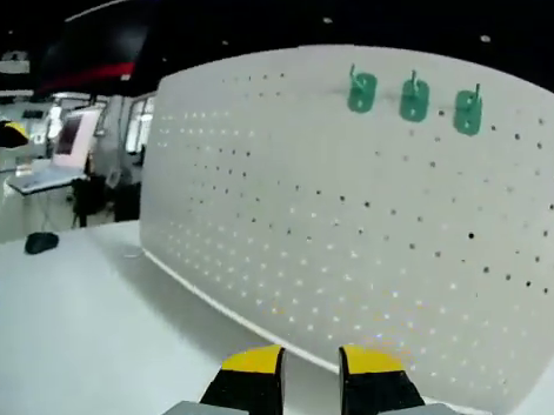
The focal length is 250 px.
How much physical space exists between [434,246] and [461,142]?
0.098 meters

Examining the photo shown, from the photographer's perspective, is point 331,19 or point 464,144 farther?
point 331,19

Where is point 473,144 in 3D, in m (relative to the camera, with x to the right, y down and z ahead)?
(0.167, -0.061, 0.162)

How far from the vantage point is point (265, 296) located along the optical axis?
11.74 inches

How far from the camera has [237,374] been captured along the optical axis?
7.3 cm

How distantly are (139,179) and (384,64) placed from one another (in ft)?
9.668

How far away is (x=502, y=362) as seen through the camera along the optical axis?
13.6 cm

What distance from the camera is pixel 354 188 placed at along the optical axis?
229 mm

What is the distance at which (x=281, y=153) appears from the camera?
0.273 m

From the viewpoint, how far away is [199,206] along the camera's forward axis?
0.357 meters

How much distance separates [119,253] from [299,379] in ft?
1.442

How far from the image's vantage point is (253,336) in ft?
0.984

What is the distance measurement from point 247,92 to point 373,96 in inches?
6.37

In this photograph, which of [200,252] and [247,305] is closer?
[247,305]

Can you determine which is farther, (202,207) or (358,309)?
(202,207)

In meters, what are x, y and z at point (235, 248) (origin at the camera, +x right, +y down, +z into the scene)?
(-0.054, 0.053, 0.320)

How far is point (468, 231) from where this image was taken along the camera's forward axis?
169 millimetres
